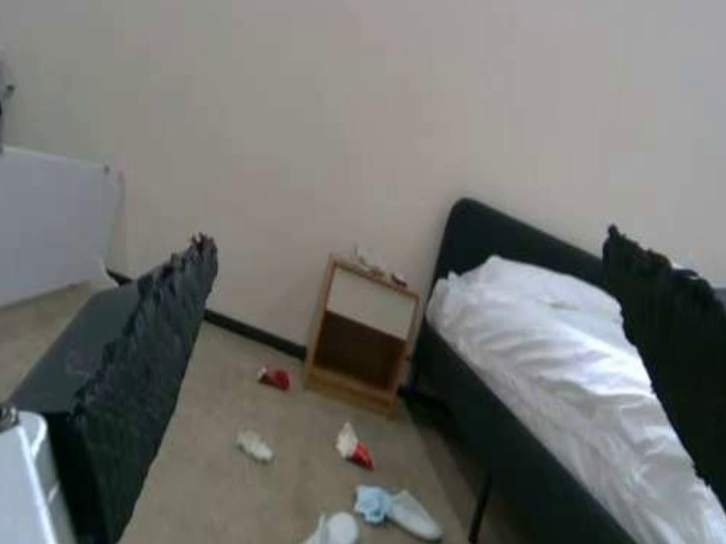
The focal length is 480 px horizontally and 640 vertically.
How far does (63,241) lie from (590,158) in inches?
96.53

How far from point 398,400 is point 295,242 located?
0.78 metres

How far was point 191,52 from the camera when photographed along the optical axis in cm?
222.6

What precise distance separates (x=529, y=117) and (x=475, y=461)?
1.31 metres

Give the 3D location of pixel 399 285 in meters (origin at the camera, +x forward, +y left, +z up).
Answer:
(2.071, -0.163, -0.043)

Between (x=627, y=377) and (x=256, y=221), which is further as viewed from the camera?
(x=256, y=221)

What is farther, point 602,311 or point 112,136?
point 112,136

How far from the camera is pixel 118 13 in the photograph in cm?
218.1

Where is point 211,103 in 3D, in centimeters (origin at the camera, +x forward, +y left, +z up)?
(225.8, 71.6, 59.9)

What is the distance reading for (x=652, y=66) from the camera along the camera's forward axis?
241.4 centimetres

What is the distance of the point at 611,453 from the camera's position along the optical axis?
98.5 cm

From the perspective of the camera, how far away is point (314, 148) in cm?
232.1

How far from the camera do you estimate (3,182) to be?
146.8 cm

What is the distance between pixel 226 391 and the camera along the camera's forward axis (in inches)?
69.00

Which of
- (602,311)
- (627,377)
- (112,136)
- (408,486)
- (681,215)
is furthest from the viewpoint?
(681,215)

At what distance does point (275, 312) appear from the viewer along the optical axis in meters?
2.38

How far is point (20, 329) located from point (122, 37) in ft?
3.72

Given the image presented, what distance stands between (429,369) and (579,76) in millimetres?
1373

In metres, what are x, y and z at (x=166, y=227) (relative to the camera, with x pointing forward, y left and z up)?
(2.298, 0.934, 0.161)

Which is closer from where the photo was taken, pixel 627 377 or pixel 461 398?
pixel 627 377

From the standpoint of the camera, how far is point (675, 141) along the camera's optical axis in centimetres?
247.0

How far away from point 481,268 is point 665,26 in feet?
4.52

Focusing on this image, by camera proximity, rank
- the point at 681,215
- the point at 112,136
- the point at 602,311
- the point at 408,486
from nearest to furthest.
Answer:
the point at 408,486 < the point at 602,311 < the point at 112,136 < the point at 681,215
